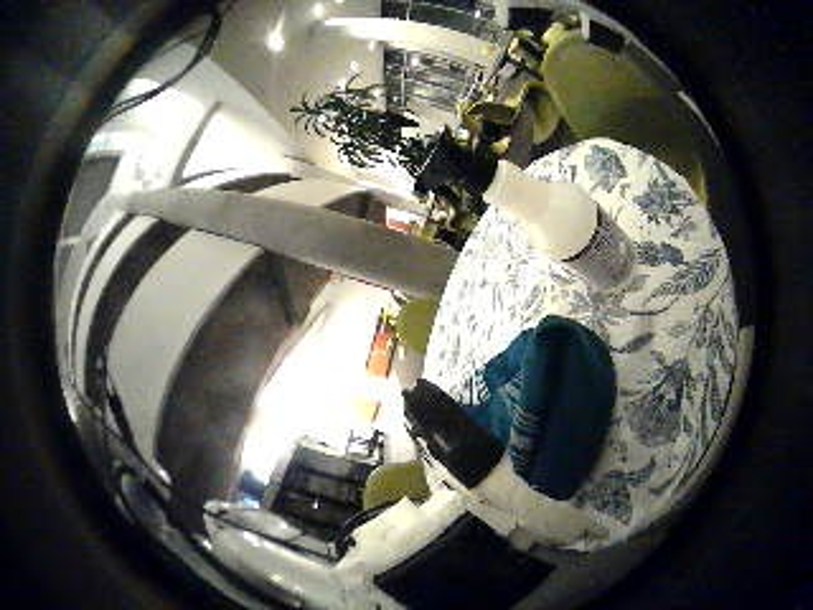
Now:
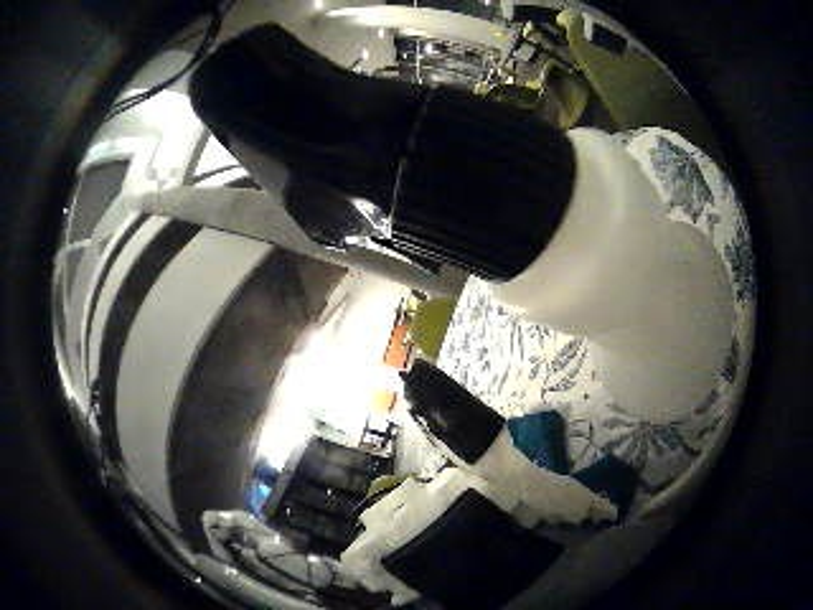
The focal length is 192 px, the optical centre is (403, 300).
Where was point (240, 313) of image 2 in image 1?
[228, 313]
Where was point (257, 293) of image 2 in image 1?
[245, 295]
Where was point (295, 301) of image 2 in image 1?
[281, 305]
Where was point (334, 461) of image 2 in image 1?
[320, 470]
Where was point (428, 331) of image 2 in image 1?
[411, 330]
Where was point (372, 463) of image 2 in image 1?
[359, 471]
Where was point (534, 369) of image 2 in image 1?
[512, 313]
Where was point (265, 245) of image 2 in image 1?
[253, 247]
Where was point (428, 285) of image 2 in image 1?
[410, 287]
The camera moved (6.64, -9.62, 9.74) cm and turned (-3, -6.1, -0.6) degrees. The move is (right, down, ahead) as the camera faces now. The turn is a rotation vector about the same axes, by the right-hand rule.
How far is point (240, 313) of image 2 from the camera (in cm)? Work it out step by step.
In image 1: (228, 313)
Lens distortion: too large to triangulate
Estimated depth ≈ 158.7 cm
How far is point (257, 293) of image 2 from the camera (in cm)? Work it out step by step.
In image 1: (245, 295)
Lens distortion: too large to triangulate
Estimated depth ≈ 178.8 cm
